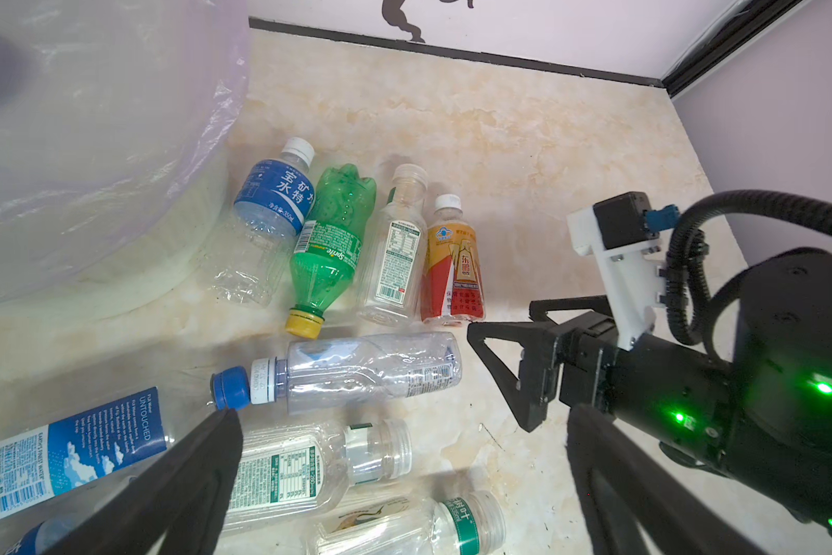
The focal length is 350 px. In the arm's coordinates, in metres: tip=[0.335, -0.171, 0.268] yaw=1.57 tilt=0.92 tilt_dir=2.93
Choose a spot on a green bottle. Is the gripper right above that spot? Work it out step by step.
Green bottle: at (334, 242)
Going straight down, the gripper lands at: (321, 411)
Error right in the image ≈ -0.005 m (measured in the arm's xy plane; from this camera angle, the point appears right of the landing spot)
Error up in the image ≈ 0.129 m
Image right, in the arm's axes = (cos(yaw), sin(yaw)) = (cos(1.57), sin(1.57)) = (0.001, 1.000)
Image up, in the arm's axes = (-sin(yaw), cos(yaw)) = (-1.000, 0.001)
Move = error right · image right + error up · image up = -0.005 · (0.001, 1.000) + 0.129 · (-1.000, 0.001) = (-0.129, -0.005) m
New position = tip + move = (0.335, -0.171) + (-0.129, -0.005) = (0.206, -0.176) m
Length of the move = √((-0.129)² + (-0.005)²) = 0.129 m
Lined up (within 0.02 m)? 0.129 ≥ 0.02, so no
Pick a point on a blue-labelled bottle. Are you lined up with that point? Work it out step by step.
Blue-labelled bottle: at (273, 198)
Going straight down, the gripper lands at: (321, 411)
Error right in the image ≈ -0.061 m
Error up in the image ≈ 0.160 m
Image right, in the arm's axes = (cos(yaw), sin(yaw)) = (cos(1.57), sin(1.57)) = (0.001, 1.000)
Image up, in the arm's axes = (-sin(yaw), cos(yaw)) = (-1.000, 0.001)
Move = error right · image right + error up · image up = -0.061 · (0.001, 1.000) + 0.160 · (-1.000, 0.001) = (-0.160, -0.061) m
New position = tip + move = (0.335, -0.171) + (-0.160, -0.061) = (0.175, -0.232) m
Length of the move = √((-0.160)² + (-0.061)²) = 0.171 m
Lined up (within 0.02 m)? 0.171 ≥ 0.02, so no
